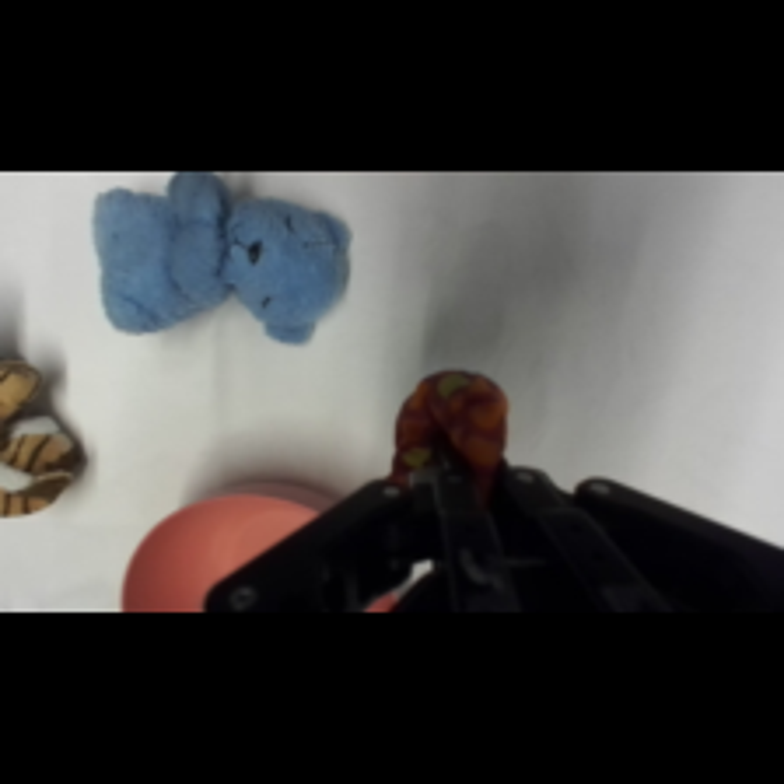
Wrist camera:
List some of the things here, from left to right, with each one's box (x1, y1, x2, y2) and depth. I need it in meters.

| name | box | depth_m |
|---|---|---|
| tiger striped plush toy | [0, 360, 77, 518] | 0.275 |
| blue teddy bear | [94, 172, 350, 343] | 0.216 |
| pink bowl | [122, 494, 318, 612] | 0.285 |

